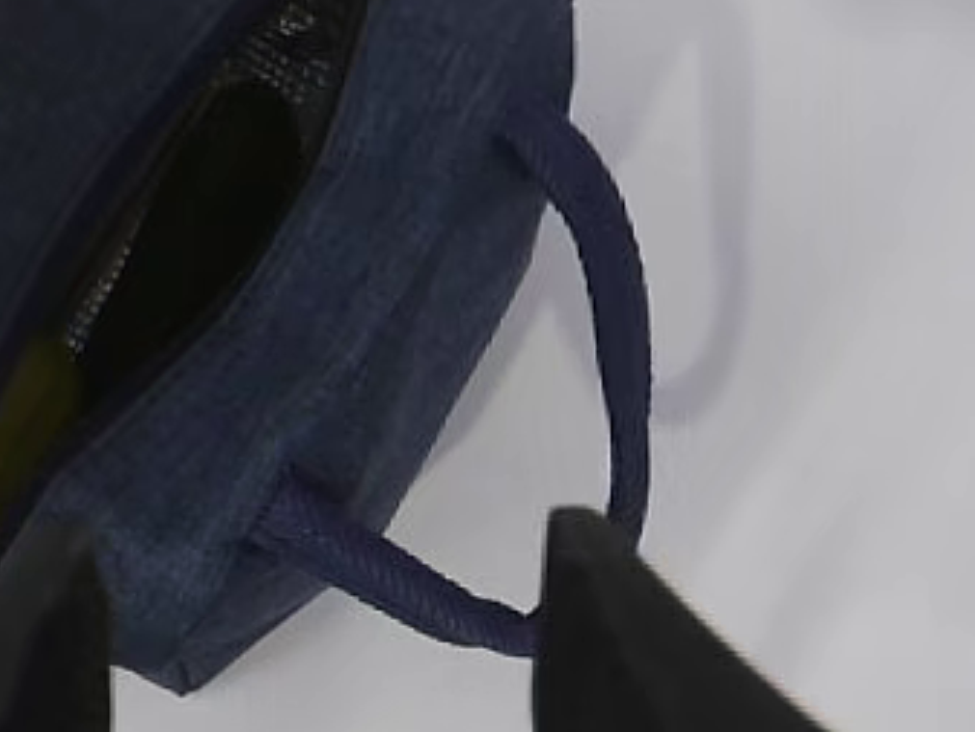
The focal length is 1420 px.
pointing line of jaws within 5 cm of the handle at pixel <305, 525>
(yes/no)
No
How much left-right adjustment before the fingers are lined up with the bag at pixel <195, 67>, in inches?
0.9 left
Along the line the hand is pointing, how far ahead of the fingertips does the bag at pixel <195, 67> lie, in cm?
21.6
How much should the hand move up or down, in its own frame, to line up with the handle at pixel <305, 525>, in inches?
4.0 down
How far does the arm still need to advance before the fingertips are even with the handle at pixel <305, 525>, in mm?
168
